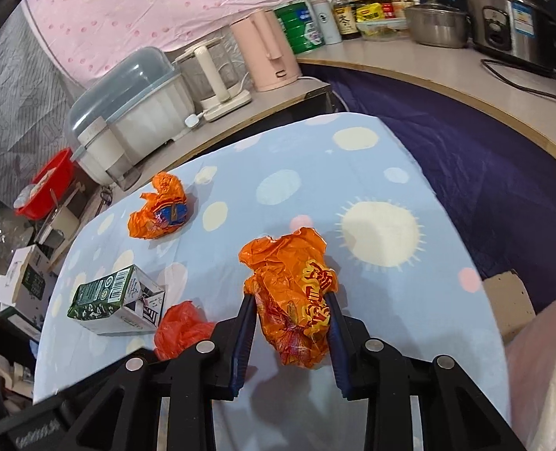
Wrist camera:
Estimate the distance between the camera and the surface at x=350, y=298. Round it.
Around 6 in.
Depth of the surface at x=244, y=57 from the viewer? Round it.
I'd say 22 in.
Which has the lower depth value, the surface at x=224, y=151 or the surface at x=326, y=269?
Closer: the surface at x=326, y=269
